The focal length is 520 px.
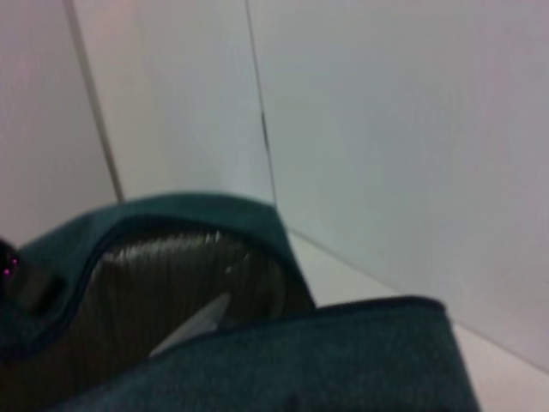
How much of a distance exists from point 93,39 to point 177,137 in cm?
36.7

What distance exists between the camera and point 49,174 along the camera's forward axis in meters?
1.27

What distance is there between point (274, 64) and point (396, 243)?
8.56 inches

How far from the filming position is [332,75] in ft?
1.50

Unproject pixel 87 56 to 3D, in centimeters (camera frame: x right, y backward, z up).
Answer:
(-41.5, -113.1, 32.7)

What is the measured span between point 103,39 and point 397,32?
762mm

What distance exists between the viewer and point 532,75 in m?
0.30

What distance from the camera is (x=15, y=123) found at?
1.20m

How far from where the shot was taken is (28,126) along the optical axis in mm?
1213

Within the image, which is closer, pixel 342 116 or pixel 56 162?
pixel 342 116

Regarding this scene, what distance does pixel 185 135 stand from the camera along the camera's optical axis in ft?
2.67

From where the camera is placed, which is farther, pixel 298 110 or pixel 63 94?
pixel 63 94

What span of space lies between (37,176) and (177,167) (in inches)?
21.16

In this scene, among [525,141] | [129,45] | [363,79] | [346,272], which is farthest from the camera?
[129,45]

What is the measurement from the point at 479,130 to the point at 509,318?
14.2cm

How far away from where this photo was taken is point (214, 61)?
63.5 cm

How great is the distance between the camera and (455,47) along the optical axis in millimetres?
342

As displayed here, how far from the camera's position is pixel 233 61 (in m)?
0.59

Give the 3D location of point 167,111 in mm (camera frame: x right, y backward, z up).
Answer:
(-181, -841, 156)

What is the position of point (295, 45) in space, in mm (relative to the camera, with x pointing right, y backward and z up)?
(14, -486, 152)

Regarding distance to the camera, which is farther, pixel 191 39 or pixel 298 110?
pixel 191 39

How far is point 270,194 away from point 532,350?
35.1cm

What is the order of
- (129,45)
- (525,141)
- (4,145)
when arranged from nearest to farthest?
1. (525,141)
2. (129,45)
3. (4,145)
